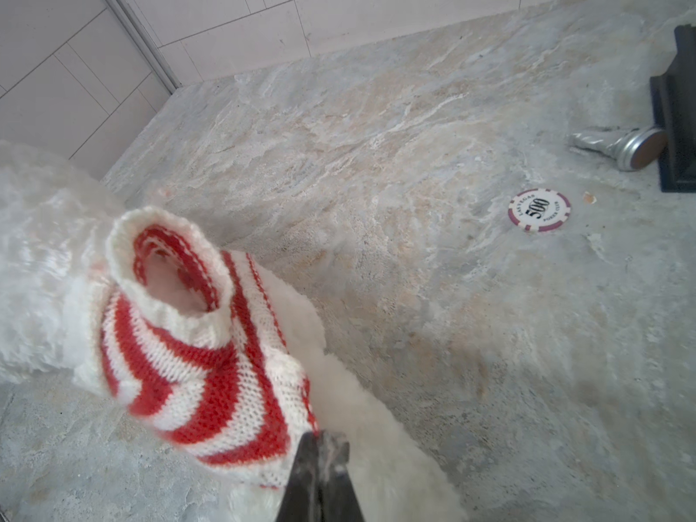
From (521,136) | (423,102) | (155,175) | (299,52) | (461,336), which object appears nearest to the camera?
(461,336)

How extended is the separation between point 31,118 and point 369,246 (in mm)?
701

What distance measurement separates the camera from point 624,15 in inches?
14.10

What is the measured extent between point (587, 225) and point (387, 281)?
148 mm

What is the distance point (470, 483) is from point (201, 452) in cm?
15.5

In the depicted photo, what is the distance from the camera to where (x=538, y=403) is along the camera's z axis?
0.188 m

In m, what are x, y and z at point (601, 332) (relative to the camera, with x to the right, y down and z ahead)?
(0.156, 0.043, 0.202)

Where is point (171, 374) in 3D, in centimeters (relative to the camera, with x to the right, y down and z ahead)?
(-6.4, 3.8, 9.7)

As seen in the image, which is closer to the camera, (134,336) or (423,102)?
(134,336)

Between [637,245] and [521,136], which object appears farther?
[521,136]

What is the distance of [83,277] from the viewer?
0.372 ft

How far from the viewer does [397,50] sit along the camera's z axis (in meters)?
0.463

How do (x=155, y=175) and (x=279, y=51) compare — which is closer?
(x=155, y=175)

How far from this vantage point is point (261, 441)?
0.330ft

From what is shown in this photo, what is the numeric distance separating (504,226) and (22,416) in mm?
540

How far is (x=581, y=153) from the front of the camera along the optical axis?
0.913ft

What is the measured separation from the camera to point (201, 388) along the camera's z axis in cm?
10.0

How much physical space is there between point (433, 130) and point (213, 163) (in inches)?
12.84

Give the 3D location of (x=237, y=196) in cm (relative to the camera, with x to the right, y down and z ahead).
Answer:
(-15.2, -8.1, 38.9)

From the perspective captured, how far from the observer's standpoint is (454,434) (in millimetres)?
188

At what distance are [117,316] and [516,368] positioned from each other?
0.735ft

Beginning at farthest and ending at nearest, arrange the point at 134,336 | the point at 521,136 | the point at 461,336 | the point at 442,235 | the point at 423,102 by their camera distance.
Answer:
the point at 423,102 → the point at 521,136 → the point at 442,235 → the point at 461,336 → the point at 134,336

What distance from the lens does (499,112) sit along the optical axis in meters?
0.333
